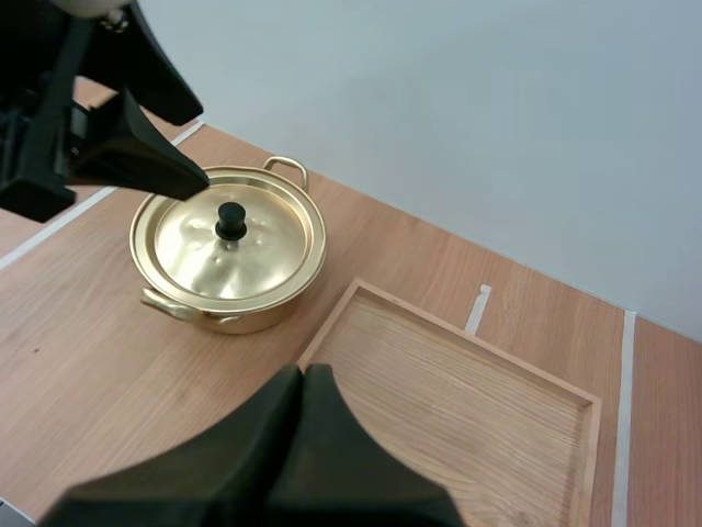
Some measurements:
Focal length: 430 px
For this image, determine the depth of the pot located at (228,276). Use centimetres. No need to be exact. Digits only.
36
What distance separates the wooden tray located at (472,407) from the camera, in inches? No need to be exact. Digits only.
15
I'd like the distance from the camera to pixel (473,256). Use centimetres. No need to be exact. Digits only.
51
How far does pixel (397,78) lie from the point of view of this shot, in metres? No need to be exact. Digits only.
0.43
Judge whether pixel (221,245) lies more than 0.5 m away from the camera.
No.
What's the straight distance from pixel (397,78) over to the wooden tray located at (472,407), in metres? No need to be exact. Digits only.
0.33
